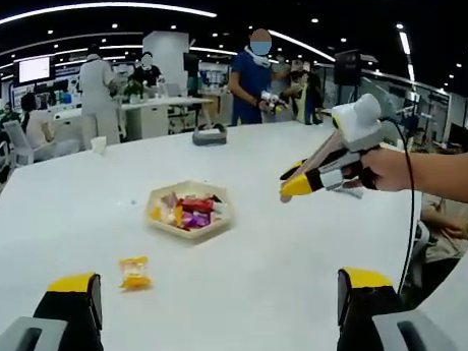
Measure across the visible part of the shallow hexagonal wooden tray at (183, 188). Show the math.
Physical size ≈ 20.8 cm
Edges: (147, 201), (233, 218)
Size in pixels = √((233 - 147)² + (218 - 201)²) = 88 px
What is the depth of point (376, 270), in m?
0.315
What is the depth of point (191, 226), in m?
0.446
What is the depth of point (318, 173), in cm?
28.8
